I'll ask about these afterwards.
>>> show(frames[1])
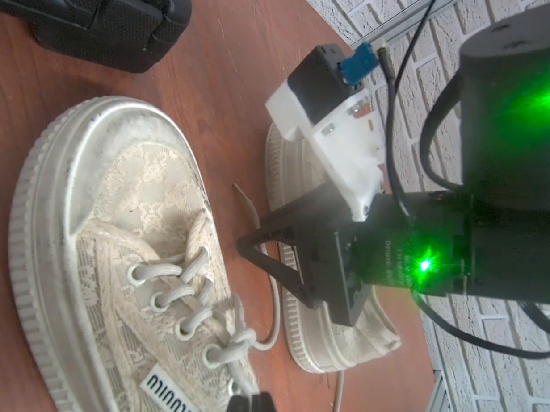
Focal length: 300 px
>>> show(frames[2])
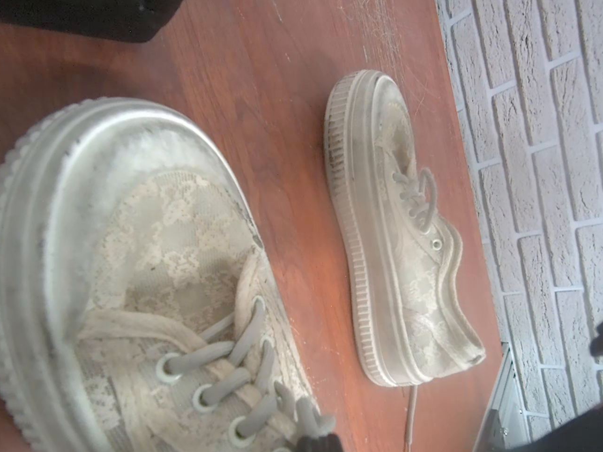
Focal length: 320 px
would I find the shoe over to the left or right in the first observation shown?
left
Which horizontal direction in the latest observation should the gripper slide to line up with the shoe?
right
